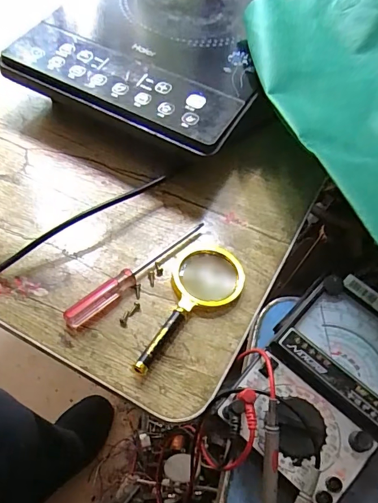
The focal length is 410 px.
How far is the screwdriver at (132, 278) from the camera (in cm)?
39.7
